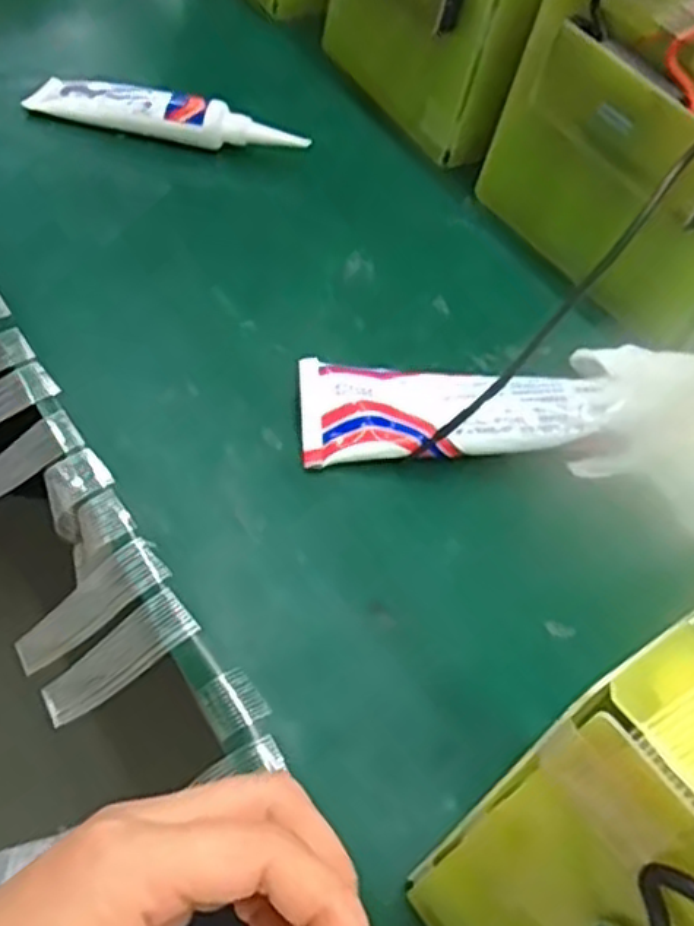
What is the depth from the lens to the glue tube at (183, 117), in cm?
50.4
